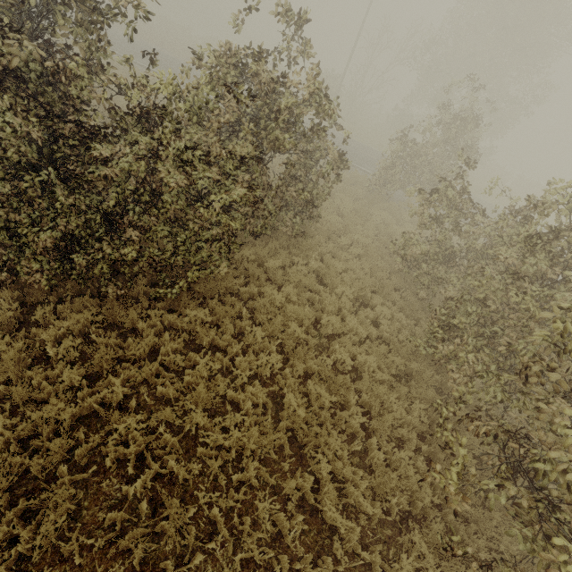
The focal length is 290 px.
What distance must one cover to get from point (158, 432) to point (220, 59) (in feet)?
23.1

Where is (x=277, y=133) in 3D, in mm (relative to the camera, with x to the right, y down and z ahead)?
(-174, -3128, 5871)

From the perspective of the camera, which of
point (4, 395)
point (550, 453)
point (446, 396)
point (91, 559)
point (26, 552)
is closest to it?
point (550, 453)

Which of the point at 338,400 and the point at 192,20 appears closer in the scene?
the point at 338,400

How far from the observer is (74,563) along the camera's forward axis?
11.9 ft

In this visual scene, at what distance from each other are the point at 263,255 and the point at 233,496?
602cm

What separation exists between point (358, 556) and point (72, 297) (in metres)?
7.34

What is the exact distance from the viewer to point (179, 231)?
636 cm

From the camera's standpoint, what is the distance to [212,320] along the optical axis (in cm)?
676

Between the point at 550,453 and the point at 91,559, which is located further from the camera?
the point at 91,559

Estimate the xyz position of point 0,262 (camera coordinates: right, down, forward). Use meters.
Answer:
(-5.93, -0.49, 5.94)

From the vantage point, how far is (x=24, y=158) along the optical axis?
448 cm

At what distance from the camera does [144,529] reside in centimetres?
381

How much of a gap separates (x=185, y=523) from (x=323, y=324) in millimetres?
5106

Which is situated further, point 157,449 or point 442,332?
point 442,332

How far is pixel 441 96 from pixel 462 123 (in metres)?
15.0

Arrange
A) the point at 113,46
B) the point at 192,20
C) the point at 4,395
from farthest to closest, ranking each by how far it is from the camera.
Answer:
the point at 192,20 > the point at 113,46 > the point at 4,395

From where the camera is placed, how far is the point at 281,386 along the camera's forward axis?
20.5ft

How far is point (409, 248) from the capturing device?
905 cm

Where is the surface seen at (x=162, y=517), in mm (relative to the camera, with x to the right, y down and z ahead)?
(-1807, 3386, 4176)

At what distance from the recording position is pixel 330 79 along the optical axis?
3066cm
